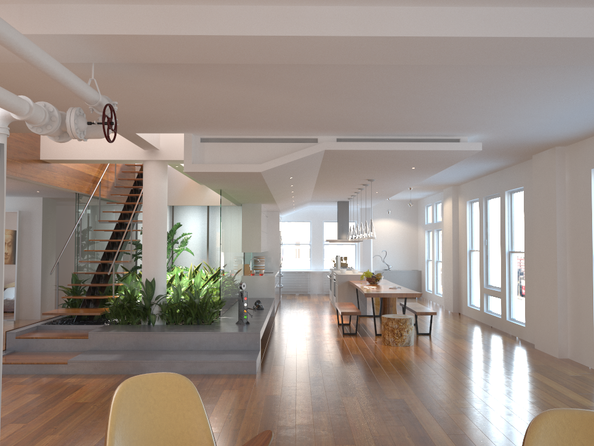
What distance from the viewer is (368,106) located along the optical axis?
5.00 metres

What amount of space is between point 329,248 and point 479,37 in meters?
13.2

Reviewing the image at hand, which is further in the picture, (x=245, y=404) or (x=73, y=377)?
(x=73, y=377)

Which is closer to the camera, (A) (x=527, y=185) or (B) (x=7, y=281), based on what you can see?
(A) (x=527, y=185)

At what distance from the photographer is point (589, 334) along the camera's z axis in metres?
6.38

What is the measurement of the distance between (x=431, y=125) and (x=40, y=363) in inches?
197

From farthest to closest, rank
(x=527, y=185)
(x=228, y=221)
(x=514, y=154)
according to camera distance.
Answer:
(x=228, y=221) → (x=527, y=185) → (x=514, y=154)

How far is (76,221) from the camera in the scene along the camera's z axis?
29.4 ft

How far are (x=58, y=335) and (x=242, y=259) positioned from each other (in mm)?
4849

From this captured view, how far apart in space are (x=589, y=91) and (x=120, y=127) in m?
4.57

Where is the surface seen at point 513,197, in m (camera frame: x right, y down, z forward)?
(3.57, -0.42, 8.99)

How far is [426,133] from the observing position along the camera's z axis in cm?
623

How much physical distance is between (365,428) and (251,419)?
93 centimetres

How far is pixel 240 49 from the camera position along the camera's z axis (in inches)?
132

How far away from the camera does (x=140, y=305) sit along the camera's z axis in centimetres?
728

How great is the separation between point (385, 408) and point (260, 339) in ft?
7.41

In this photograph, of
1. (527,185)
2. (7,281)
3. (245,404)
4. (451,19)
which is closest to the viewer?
(451,19)

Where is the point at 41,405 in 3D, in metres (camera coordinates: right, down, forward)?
(-2.28, 1.63, 4.88)

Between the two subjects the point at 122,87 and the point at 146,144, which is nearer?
the point at 122,87

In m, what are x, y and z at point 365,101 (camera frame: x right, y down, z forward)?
(0.61, -1.08, 4.83)

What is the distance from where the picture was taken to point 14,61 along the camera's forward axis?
3592mm

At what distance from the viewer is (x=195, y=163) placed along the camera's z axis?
6.38 metres

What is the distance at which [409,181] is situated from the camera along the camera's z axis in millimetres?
9308
